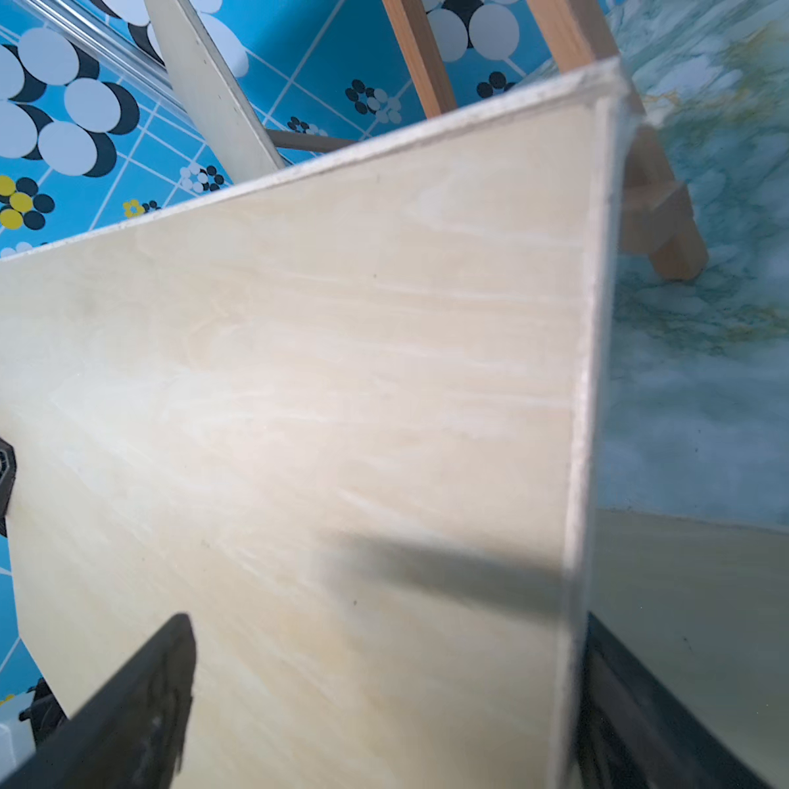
what sideways move puts the gripper in line with the plywood board near (295, 371)?
Answer:
Left: 1.7 centimeters
Question for the scene: gripper goes 2 centimeters ahead in its facing direction — is the plywood board near (295, 371) still beyond it?
Answer:
Yes
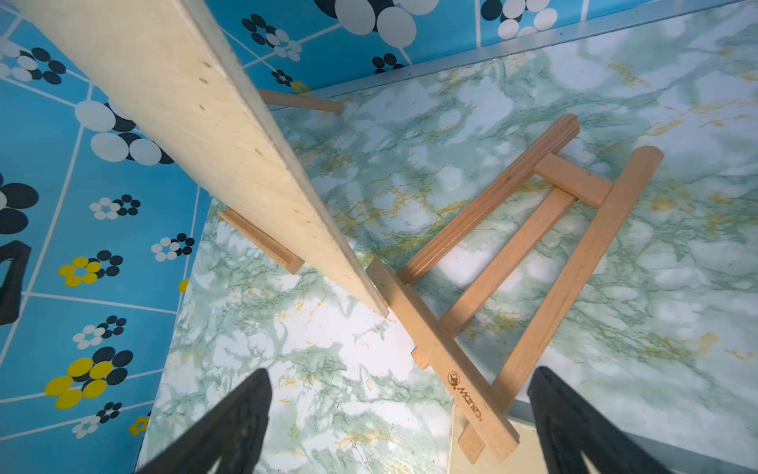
what sideways move puts the gripper in line with the plywood board near (151, 50)?
Answer:
Left: 11.3 centimeters
Question for the scene: gripper goes 6.3 centimeters ahead in its facing direction — is the plywood board near (151, 50) still beyond it?
Answer:
Yes
